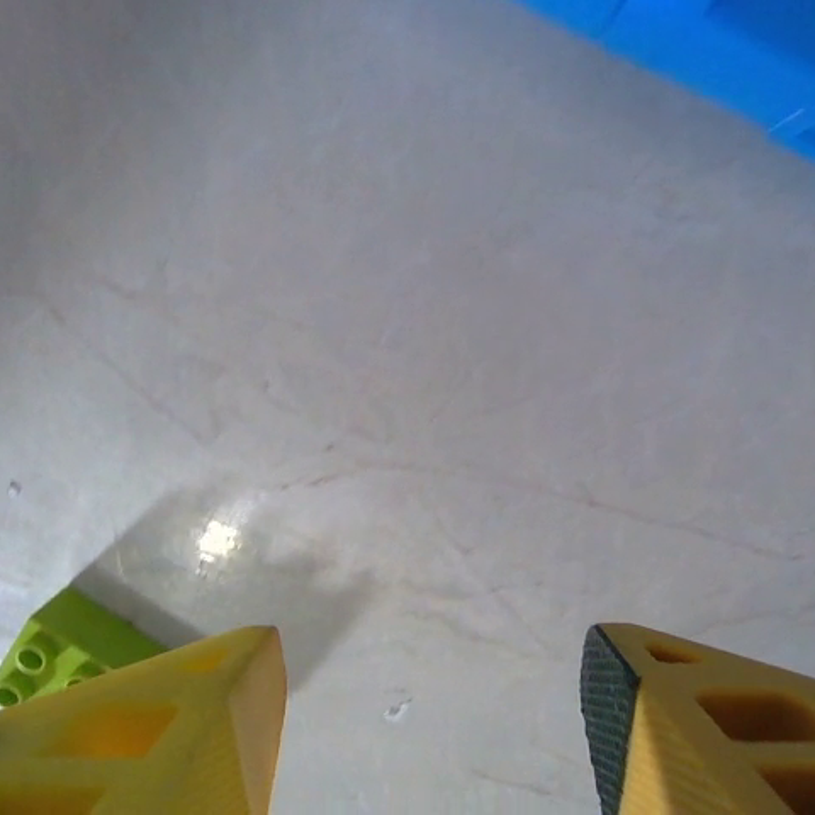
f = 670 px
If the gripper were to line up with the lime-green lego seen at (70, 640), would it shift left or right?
left
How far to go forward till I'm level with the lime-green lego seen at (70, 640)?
about 7.3 centimetres
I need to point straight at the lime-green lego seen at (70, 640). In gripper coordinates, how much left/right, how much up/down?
10.3 centimetres left / 7.1 centimetres down
